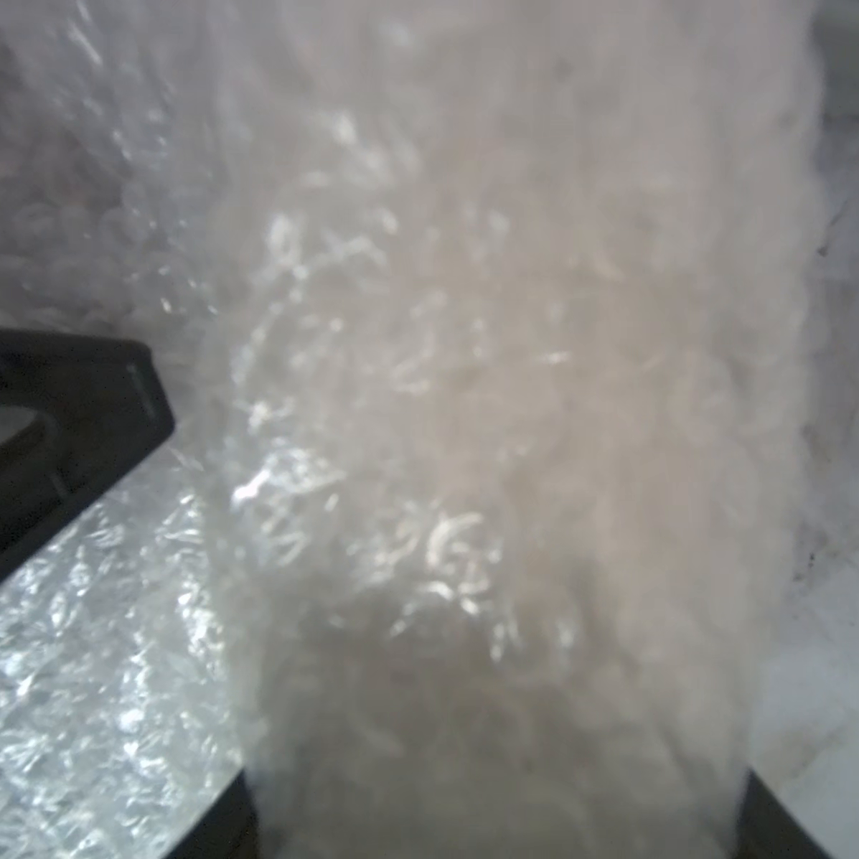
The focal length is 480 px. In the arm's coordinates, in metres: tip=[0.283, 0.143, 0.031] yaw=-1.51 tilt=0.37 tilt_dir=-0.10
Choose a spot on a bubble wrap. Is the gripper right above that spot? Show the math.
Bubble wrap: pixel (47, 743)
Spot straight below the gripper: (493, 644)
Offset right in the picture ≈ -0.101 m
Offset up in the picture ≈ -0.018 m
Picture right, in the arm's axes = (cos(yaw), sin(yaw)) = (cos(-1.51), sin(-1.51)) = (0.061, -0.998)
Picture up, in the arm's axes = (-sin(yaw), cos(yaw)) = (0.998, 0.061)
Move = offset right × picture right + offset up × picture up = -0.101 × (0.061, -0.998) + (-0.018) × (0.998, 0.061) = (-0.024, 0.100) m
New position = tip + move = (0.283, 0.143) + (-0.024, 0.100) = (0.259, 0.243) m
Length of the move = √((-0.024)² + 0.100²) = 0.103 m
Lined up (within 0.02 m)? 0.103 ≥ 0.02, so no
